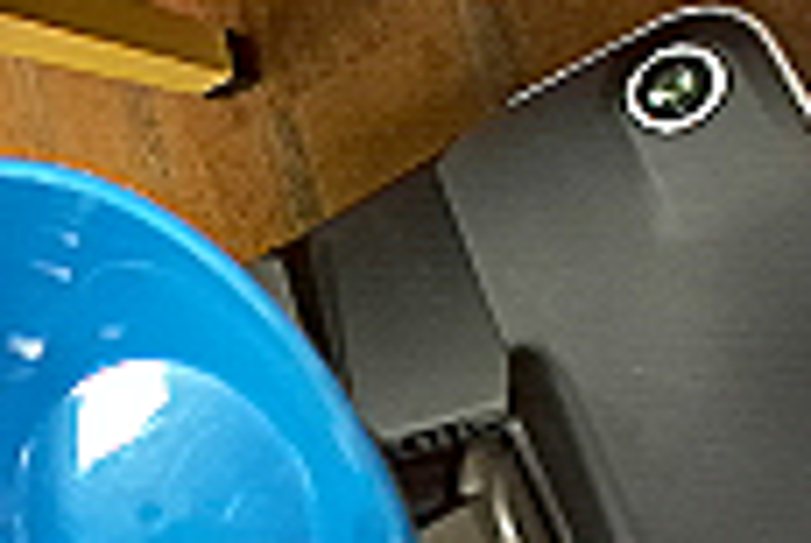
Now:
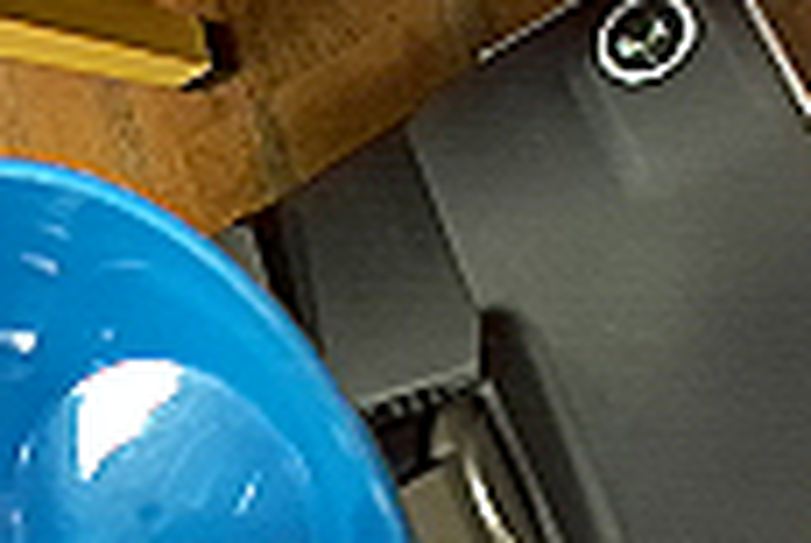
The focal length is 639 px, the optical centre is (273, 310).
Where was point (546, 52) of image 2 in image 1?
[576, 99]
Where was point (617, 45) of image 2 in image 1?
[646, 94]
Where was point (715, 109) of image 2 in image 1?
[744, 157]
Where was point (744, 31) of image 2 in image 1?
[772, 83]
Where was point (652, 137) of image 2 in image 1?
[681, 183]
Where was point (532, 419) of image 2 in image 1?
[559, 457]
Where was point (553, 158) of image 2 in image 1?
[582, 201]
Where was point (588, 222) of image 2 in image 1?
[617, 264]
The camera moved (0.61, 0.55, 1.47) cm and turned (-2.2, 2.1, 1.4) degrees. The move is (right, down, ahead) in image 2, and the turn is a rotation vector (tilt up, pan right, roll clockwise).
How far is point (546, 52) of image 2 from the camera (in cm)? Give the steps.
In image 1: (576, 99)
Lens distortion: small
Without the rotation = (576, 99) rotated by (2.2, -2.1, -1.4) degrees = (546, 68)
Disparity in y = 68 - 52 = 16 px
Pixels from centre = 68 - 310 = -242 px
Depth = (focal length * move down - pixels from centre * move ahead) / disparity = (639 * 0.55 - (-242) * 1.47) / 16 = (351.45 - (-355.74)) / 16 = 707.19 / 16 = 44.2 cm
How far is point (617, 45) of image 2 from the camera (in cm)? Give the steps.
In image 1: (646, 94)
Lens distortion: small
Without the rotation = (646, 94) rotated by (2.2, -2.1, -1.4) degrees = (615, 62)
Disparity in y = 62 - 45 = 17 px
Pixels from centre = 62 - 310 = -248 px
Depth = (focal length * move down - pixels from centre * move ahead) / disparity = (639 * 0.55 - (-248) * 1.47) / 17 = (351.45 - (-364.56)) / 17 = 716.01 / 17 = 42.1 cm
